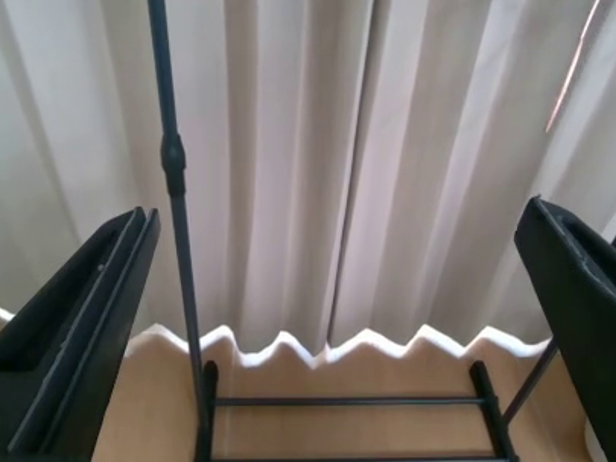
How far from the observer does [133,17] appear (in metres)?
0.83

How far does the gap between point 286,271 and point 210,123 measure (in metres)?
0.45

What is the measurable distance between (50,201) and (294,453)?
0.82m

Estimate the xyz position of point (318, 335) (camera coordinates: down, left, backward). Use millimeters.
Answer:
(283, -30, -1354)

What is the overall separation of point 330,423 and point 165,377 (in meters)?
0.47

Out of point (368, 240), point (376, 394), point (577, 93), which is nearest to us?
point (577, 93)

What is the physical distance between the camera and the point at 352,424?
1.29m

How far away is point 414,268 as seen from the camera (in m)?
1.24

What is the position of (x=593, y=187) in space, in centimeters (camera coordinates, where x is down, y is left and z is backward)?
(-9.7, -64.4, -113.1)

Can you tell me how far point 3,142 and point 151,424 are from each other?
75.4 cm

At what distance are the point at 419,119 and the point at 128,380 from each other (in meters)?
1.01

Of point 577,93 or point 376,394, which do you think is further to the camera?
point 376,394

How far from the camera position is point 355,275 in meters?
1.25

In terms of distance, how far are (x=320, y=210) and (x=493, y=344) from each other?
0.78 m

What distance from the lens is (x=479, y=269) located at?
4.202ft

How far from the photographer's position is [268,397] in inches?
52.59

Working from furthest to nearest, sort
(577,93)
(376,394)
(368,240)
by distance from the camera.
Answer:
(376,394) > (368,240) > (577,93)

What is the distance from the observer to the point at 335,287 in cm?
124.3

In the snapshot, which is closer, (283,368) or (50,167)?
(50,167)

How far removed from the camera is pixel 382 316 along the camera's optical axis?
1.41 metres

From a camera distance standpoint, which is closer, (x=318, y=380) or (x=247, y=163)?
(x=247, y=163)

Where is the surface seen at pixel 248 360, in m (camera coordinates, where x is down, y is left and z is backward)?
(0.372, 0.169, -1.421)

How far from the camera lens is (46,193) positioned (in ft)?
3.51
